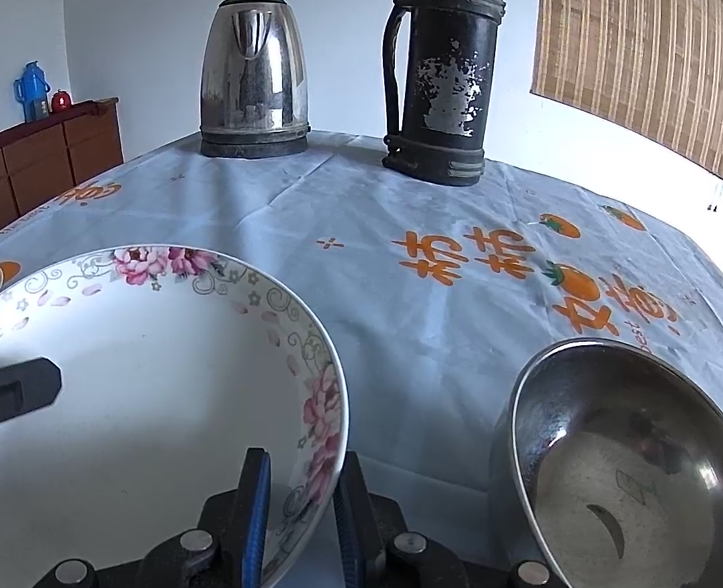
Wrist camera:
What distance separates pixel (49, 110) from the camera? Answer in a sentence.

Pixel (49, 110) sits about 1671 mm away.

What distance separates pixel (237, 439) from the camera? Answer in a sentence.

Pixel (237, 439) sits about 135 mm away.

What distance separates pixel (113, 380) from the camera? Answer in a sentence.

Pixel (113, 380) sits about 151 mm away.

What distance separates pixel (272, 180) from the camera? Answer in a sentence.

Pixel (272, 180) sits about 439 mm away.

